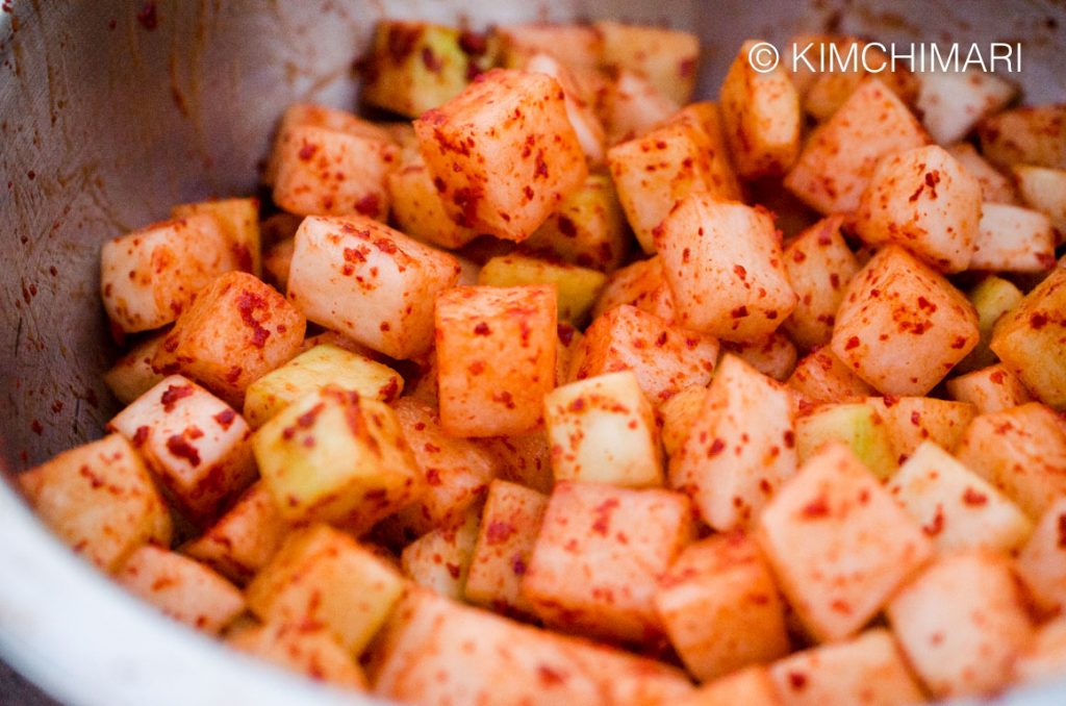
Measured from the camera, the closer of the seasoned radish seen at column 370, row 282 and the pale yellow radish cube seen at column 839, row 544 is the pale yellow radish cube.
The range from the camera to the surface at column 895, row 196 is 250mm.
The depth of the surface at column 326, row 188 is 274mm.
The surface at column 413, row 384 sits 251mm from the camera.
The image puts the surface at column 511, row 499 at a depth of 224mm.
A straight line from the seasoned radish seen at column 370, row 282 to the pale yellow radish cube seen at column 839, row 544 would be 87mm long.
